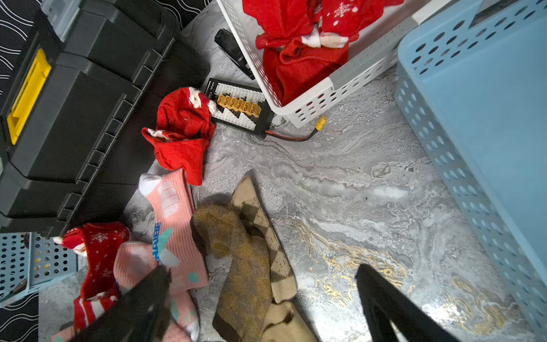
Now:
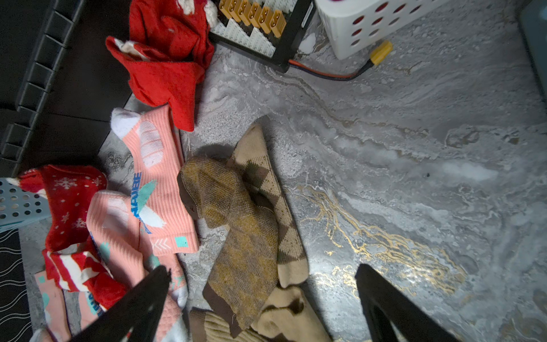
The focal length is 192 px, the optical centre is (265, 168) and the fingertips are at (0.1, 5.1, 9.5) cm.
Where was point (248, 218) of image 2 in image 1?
[245, 245]
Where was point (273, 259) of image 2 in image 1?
[266, 278]
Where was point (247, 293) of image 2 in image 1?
[249, 313]
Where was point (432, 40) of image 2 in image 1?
[351, 112]
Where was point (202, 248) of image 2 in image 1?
[211, 282]
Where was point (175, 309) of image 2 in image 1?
out of view
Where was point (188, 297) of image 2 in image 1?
[200, 331]
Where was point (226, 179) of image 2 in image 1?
[227, 218]
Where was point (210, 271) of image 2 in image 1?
[218, 302]
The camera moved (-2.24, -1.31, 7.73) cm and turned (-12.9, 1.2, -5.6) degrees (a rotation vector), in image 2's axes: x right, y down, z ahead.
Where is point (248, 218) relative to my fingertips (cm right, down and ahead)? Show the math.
Same point in image 1: (245, 245)
Lens distortion: small, but non-square pixels can throw off triangulation
Estimated depth ≈ 19.7 cm
Right of the camera ≈ -1.8 cm
Down from the camera ≈ 4.8 cm
Offset = (right, down, depth) − fingertips = (-1.8, 4.8, 19.7) − (0.1, 5.1, 9.5) = (-1.9, -0.3, 10.2) cm
Is that point where the fingertips would close? no
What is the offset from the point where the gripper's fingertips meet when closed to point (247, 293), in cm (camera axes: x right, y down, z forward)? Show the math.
Same point in image 1: (249, 313)
Lens distortion: small
With the camera's turn undone = (249, 313) rotated by (12.9, -1.2, 5.6) degrees = (237, 252)
Disparity in y = 252 − 293 = -41 px
Pixels from centre = 252 − 168 = 84 px
Depth = (focal length × move down − pixels from centre × move ahead) ÷ disparity = (192 × (-1.31) − 84 × 7.73) ÷ (-41) = (-251.52 − 649.32) ÷ (-41) = -900.84 ÷ (-41) = 22.0 cm
Right of the camera ≈ -2.1 cm
Down from the camera ≈ 13.4 cm
Offset = (right, down, depth) − fingertips = (-2.1, 13.4, 22.0) − (0.1, 5.1, 9.5) = (-2.2, 8.3, 12.5) cm
Is that point where the fingertips would close? no
